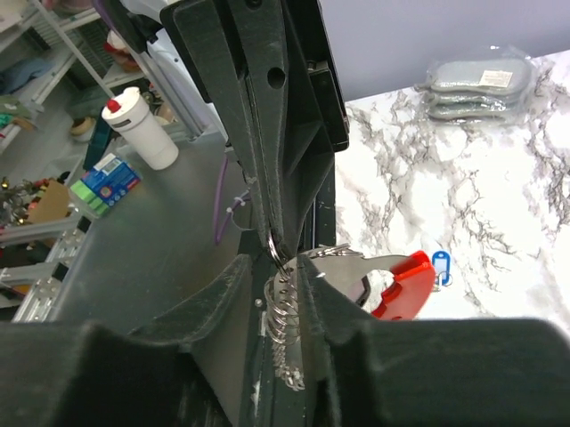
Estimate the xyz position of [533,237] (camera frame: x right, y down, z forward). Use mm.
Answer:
(314, 29, 440)

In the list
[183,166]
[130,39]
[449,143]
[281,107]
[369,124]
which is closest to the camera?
[281,107]

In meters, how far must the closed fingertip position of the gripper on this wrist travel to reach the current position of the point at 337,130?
0.093

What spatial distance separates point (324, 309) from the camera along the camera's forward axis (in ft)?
0.285

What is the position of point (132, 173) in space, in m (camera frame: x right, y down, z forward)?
(-0.347, -0.095, 0.778)

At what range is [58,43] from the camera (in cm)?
246.3

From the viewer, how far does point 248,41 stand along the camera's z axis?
0.501 ft

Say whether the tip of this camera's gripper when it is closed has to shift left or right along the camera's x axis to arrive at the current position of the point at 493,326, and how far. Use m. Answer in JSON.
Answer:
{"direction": "right", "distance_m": 0.026}

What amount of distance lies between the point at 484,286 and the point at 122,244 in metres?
0.632

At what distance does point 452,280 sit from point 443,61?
0.421 m

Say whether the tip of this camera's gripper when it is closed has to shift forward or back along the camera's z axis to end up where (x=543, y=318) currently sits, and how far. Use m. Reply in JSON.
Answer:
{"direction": "forward", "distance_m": 0.236}

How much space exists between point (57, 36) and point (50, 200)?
1398 mm

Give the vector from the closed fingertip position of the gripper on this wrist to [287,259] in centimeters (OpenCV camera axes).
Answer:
(0.6, 0.0, 0.9)

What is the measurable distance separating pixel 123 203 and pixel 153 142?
0.154m

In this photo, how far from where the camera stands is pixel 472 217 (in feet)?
1.590

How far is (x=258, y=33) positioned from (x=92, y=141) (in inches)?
89.91

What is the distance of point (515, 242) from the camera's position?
17.51 inches

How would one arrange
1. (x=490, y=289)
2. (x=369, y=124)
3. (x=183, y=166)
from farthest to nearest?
(x=183, y=166)
(x=369, y=124)
(x=490, y=289)

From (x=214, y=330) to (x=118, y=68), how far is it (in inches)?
109.97

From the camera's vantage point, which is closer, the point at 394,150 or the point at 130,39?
the point at 130,39

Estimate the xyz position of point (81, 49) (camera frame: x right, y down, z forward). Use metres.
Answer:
(-1.365, -1.102, 2.291)

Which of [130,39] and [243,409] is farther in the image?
[130,39]

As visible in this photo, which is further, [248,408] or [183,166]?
[183,166]

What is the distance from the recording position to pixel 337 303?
0.297 ft

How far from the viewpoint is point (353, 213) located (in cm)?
55.7

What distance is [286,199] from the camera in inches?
6.36

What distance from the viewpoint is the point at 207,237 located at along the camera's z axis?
2.061ft
